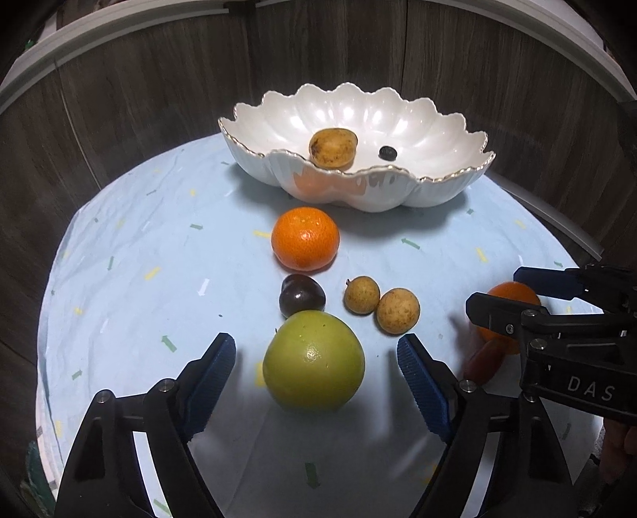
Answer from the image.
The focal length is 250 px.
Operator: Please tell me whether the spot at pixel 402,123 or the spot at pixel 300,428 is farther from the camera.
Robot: The spot at pixel 402,123
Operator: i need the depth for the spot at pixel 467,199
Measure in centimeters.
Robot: 22 cm
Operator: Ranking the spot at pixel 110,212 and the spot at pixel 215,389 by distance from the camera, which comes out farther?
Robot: The spot at pixel 110,212
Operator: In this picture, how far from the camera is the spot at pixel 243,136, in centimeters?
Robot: 22 cm
